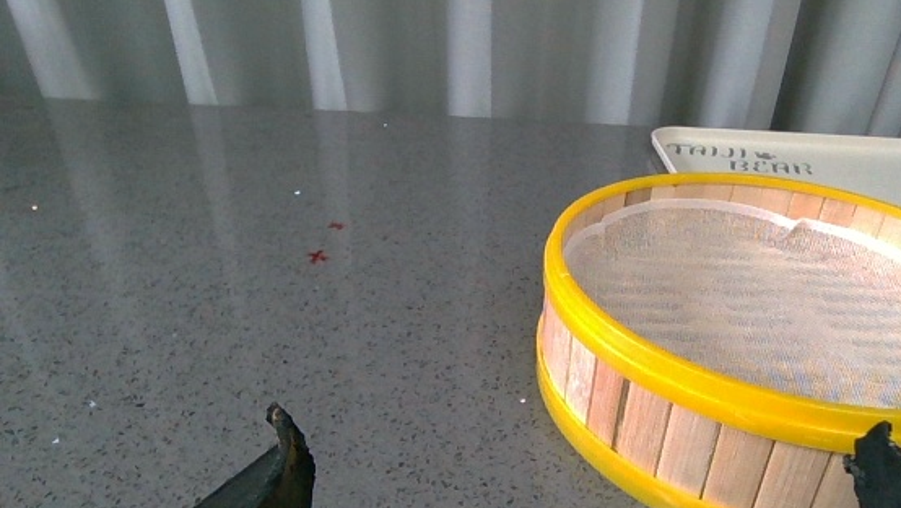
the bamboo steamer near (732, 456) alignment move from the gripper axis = 6.5 centimetres to the right and 8.3 centimetres down.
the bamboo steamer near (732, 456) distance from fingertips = 14.0 centimetres.
